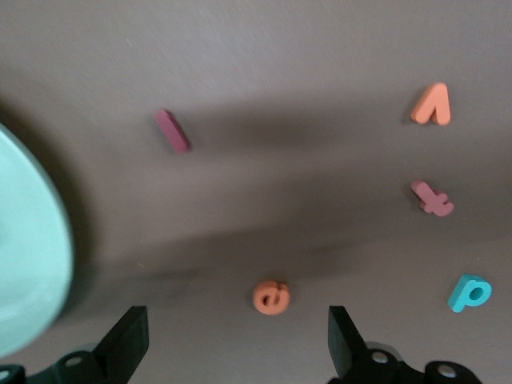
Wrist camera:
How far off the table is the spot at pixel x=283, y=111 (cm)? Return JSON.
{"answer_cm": 0.0}
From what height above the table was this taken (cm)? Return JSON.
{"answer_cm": 19.8}
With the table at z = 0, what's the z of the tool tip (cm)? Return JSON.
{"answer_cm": 6.3}
